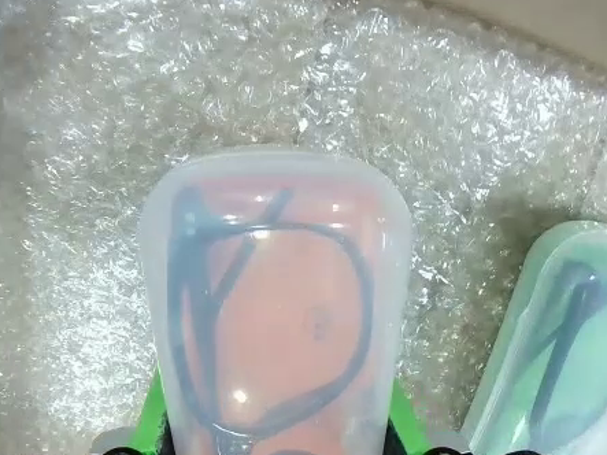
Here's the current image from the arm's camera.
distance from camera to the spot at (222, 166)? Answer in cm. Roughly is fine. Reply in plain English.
As far as I can tell, the spot at (222, 166) is 11 centimeters from the camera.

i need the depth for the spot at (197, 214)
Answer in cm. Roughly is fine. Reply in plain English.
The scene depth at the spot at (197, 214) is 11 centimeters.

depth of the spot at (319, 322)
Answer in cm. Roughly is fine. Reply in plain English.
From where the picture was taken, the spot at (319, 322) is about 11 centimeters away.

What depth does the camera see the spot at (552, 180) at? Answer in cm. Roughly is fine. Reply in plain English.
In camera coordinates, the spot at (552, 180) has a depth of 15 centimeters.

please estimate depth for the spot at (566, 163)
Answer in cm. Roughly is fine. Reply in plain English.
The scene depth at the spot at (566, 163) is 15 centimeters.

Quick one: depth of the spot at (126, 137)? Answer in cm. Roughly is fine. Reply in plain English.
From where the picture was taken, the spot at (126, 137) is about 15 centimeters away.

